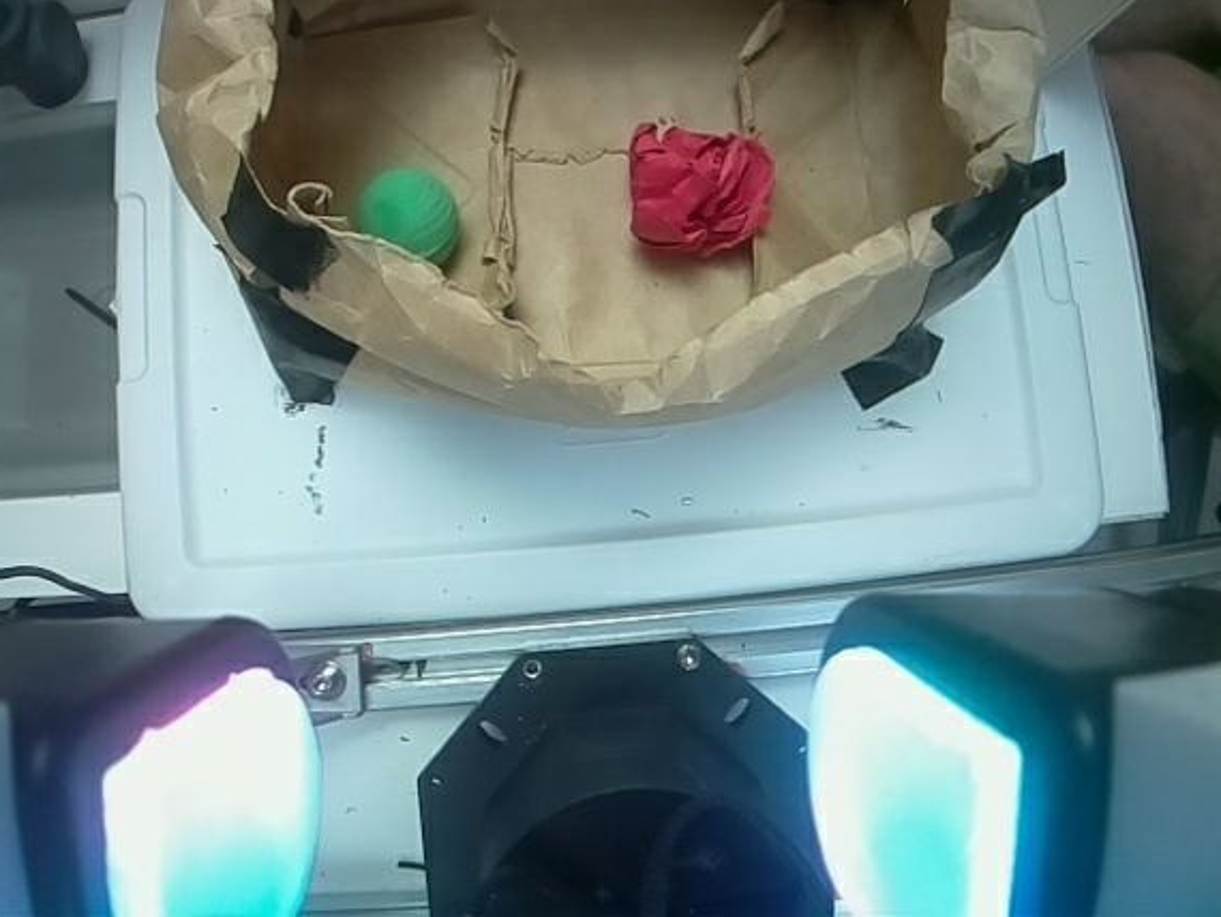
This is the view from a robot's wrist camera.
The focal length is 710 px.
The estimated depth of the white tray located at (592, 510) from the camera is 28.7 cm.
The red paper located at (699, 189) measures 5.8 cm across.
